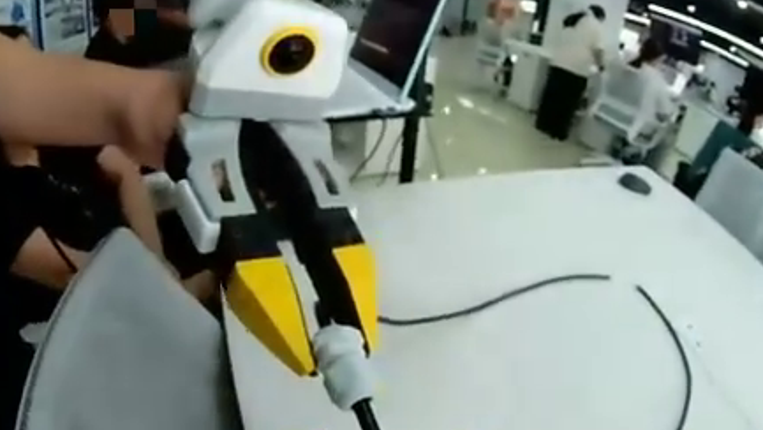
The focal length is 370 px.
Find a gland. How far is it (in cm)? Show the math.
Location: (346, 360)
Endpoints: (320, 372), (367, 359)
Size in pixels = √((367 − 320)² + (372 − 359)²) = 49 px
Real size ≈ 1.9 cm
Distance from the camera = focal length × real size ÷ size in pixels = 370 × 1.9 ÷ 49 = 14.3 cm
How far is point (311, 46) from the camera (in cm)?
14.1
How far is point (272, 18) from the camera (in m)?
0.12
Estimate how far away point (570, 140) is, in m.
3.23
